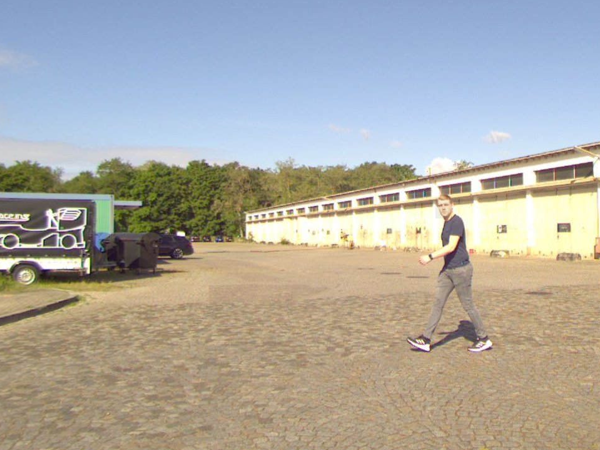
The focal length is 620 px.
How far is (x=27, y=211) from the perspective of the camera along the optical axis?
59.4ft

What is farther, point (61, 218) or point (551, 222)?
point (551, 222)

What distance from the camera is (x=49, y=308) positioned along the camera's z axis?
13.1 meters

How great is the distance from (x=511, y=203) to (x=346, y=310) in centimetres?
2851

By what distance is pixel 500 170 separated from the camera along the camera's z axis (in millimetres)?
37556

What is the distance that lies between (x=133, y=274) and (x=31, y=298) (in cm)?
740

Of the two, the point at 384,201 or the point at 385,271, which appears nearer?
the point at 385,271

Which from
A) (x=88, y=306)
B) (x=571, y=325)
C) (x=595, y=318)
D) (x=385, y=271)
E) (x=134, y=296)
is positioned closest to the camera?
(x=571, y=325)

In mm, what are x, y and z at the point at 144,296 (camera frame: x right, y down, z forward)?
(-3404, 1511, 14367)

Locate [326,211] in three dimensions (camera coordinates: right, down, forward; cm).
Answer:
(324, -148, 7264)

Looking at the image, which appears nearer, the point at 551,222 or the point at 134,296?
the point at 134,296

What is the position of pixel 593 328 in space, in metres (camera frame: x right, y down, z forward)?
(4.24, 1.45, 8.49)

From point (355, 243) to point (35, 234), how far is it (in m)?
40.7

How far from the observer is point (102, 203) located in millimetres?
27641

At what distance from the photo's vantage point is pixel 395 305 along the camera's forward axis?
11747 millimetres

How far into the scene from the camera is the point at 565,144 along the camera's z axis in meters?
31.0

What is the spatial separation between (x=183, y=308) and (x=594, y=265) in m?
16.9

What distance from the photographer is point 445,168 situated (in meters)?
43.6

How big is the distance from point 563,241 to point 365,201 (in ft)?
94.1

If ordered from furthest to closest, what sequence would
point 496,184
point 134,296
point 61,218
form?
point 496,184 > point 61,218 > point 134,296

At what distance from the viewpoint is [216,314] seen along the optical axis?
11000 millimetres

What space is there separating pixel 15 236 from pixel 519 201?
90.0 feet

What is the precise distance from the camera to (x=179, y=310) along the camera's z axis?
1206 cm
